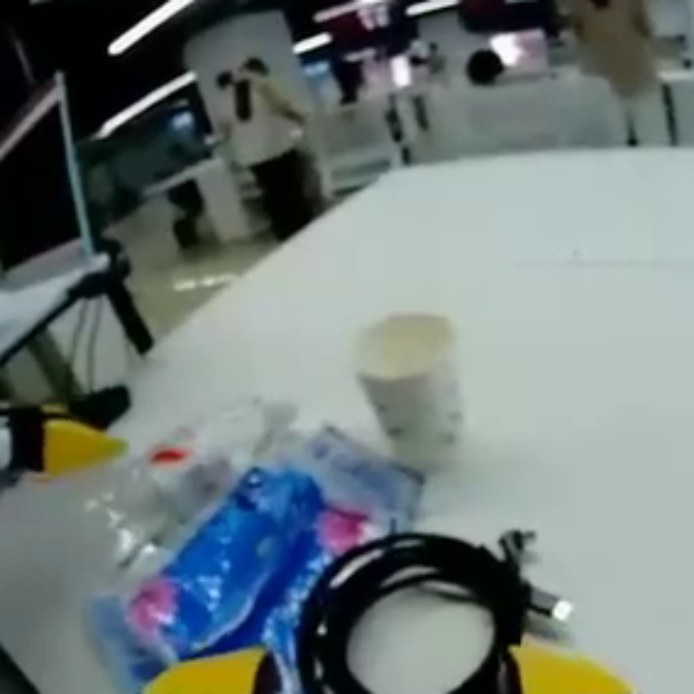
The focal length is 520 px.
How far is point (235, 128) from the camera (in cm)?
289.6
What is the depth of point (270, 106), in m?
2.84
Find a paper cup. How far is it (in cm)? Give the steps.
Position in the image: (406, 375)
Edge pixels: (367, 397), (457, 388)
Span in the image = √((457 - 367)² + (397 - 388)²) = 90 px
Physical span ≈ 5.0 cm
Depth = focal length × physical span / span in the image = 520 × 5.0 / 90 = 28.9 cm
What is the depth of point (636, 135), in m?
2.30
